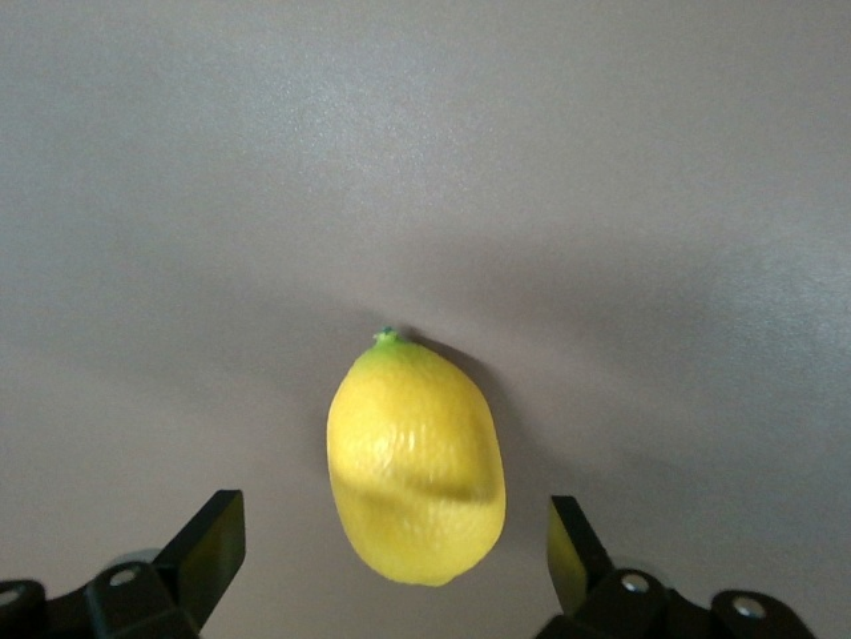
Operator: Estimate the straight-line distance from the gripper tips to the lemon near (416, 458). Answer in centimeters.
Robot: 2.2 centimeters
